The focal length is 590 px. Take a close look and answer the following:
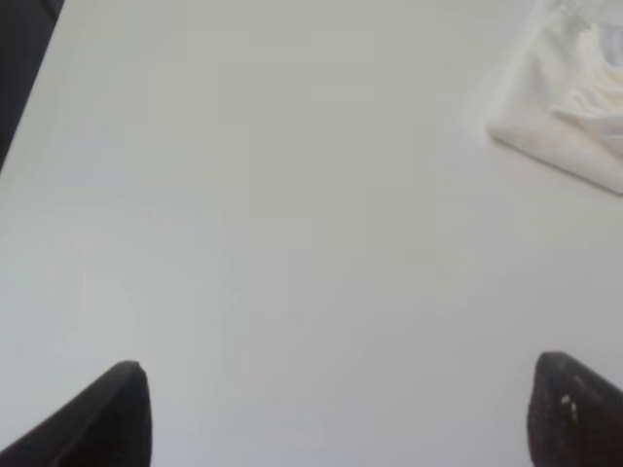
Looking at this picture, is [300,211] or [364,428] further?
[300,211]

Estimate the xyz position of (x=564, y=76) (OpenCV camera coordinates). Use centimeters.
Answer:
(20.8, -12.7, 49.1)

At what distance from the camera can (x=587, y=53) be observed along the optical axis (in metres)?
0.50

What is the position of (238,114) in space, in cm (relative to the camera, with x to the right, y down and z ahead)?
(-6.0, -9.7, 49.2)

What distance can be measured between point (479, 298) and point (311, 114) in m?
0.20

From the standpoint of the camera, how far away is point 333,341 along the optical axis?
40.0cm

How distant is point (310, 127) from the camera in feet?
1.59

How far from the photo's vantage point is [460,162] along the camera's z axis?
1.530ft

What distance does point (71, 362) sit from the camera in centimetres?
39.6

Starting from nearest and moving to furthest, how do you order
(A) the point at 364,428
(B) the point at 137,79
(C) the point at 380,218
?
1. (A) the point at 364,428
2. (C) the point at 380,218
3. (B) the point at 137,79

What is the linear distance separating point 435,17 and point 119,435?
517 millimetres

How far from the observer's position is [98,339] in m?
0.40

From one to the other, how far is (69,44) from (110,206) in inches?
7.02

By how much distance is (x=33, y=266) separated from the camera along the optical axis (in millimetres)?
430

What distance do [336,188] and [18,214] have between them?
0.789ft

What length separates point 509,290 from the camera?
417mm

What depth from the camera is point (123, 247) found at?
43.6 cm

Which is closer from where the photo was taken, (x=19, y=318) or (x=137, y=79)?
(x=19, y=318)

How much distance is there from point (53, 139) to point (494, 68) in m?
0.37

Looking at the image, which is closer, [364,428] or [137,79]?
[364,428]

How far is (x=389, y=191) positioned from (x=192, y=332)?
0.18 metres

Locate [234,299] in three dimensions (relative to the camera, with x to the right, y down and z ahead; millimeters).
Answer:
(-54, 48, 415)

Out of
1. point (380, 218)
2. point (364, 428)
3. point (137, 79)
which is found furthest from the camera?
point (137, 79)
